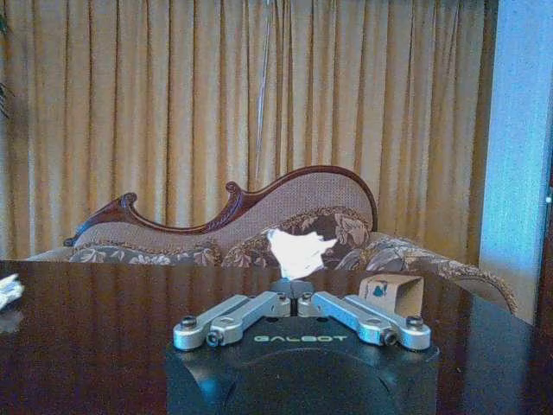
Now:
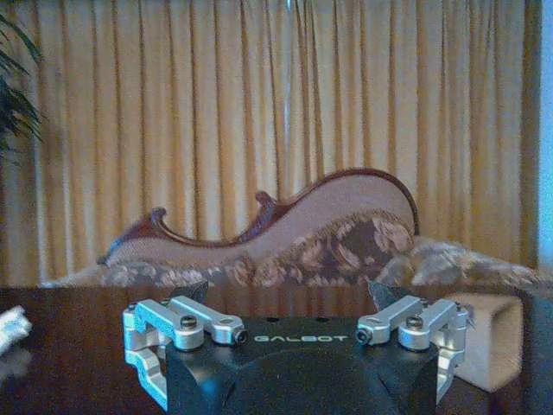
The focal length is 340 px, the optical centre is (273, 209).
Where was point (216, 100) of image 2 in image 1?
[191, 90]
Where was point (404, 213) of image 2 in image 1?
[364, 209]
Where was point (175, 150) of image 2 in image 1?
[148, 136]
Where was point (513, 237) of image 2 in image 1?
[461, 237]
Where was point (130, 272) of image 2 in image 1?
[99, 255]
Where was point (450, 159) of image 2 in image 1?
[410, 162]
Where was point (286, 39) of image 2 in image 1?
[263, 35]
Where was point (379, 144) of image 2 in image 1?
[346, 144]
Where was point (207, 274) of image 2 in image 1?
[176, 259]
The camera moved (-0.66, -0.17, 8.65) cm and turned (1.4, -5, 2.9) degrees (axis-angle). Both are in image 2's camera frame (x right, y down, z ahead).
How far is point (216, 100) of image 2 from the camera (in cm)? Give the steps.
Same point in image 1: (191, 90)
Lens distortion: small
Corrected for the turn = (191, 90) rotated by (-1.4, 5, -2.9) degrees = (217, 105)
Shift in y = 105 − 100 = 5 px, too small to triangulate
Depth ≈ 227.3 cm
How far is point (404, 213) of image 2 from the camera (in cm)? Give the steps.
Same point in image 1: (364, 209)
Lens distortion: small
Corrected for the turn = (364, 209) rotated by (-1.4, 5, -2.9) degrees = (397, 212)
Shift in x = 397 − 404 = -7 px, too small to triangulate
Depth ≈ 171.0 cm
